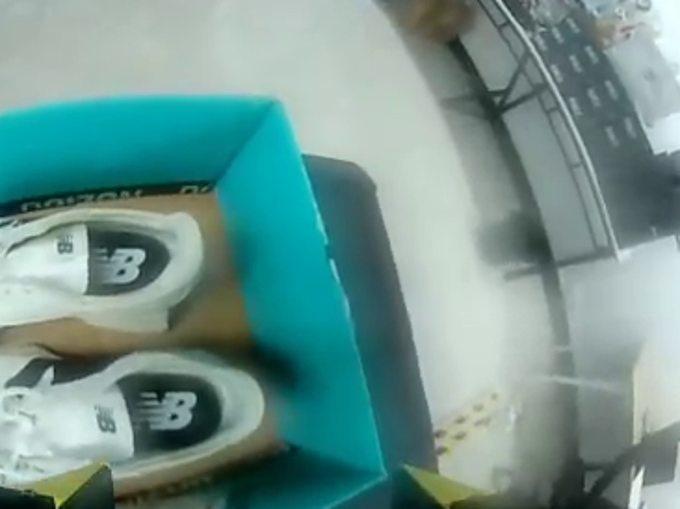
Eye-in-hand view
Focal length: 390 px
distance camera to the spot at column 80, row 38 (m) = 1.11
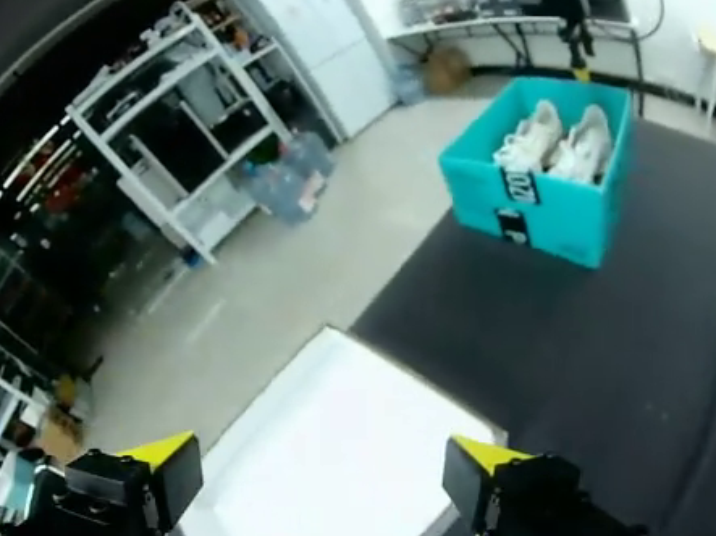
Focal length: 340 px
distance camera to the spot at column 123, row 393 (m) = 2.07
